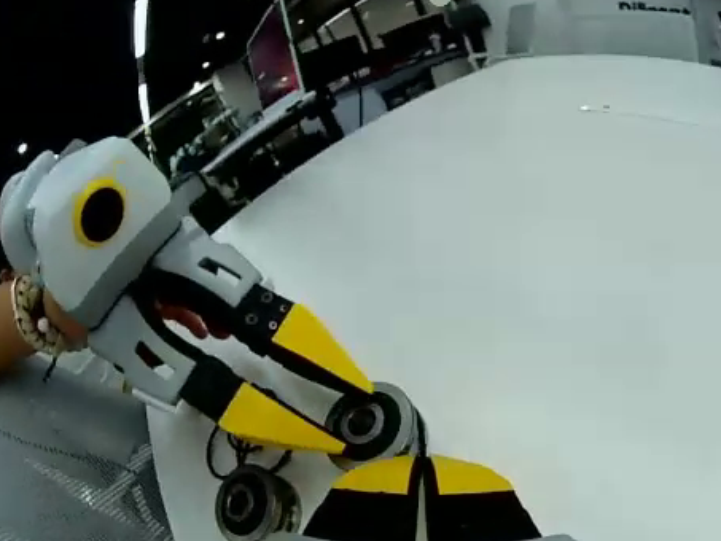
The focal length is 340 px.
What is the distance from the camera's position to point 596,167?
0.220 meters

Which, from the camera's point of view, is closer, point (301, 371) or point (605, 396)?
point (605, 396)

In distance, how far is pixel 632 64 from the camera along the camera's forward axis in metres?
0.470

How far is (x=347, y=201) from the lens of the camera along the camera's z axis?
14.56 inches

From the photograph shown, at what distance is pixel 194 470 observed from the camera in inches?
6.72

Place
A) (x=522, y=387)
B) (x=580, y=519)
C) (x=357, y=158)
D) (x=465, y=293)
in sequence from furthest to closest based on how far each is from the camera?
(x=357, y=158), (x=465, y=293), (x=522, y=387), (x=580, y=519)

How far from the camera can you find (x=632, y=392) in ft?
0.311

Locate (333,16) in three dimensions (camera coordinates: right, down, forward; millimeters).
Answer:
(-483, -3024, 3191)

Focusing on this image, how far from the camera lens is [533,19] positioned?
4.553 ft

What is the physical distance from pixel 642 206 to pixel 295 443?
0.803ft

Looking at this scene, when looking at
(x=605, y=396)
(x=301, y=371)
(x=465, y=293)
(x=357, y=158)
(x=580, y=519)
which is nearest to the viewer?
(x=580, y=519)

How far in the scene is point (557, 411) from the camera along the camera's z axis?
0.108 meters

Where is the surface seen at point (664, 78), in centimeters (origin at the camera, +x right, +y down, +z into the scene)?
(52.7, -37.6, 34.7)

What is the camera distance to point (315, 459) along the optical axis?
0.144 m

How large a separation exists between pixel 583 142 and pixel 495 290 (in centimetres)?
21.8

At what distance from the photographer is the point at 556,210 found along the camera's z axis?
0.201m

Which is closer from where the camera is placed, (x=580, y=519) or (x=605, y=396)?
(x=580, y=519)

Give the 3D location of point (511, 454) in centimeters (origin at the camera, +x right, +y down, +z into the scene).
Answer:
(5.5, 7.1, 10.5)

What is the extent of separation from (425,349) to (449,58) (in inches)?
92.14

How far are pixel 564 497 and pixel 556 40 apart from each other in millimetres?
2130

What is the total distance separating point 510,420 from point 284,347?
3.81 inches

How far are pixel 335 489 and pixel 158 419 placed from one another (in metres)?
0.236

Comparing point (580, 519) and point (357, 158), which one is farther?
point (357, 158)
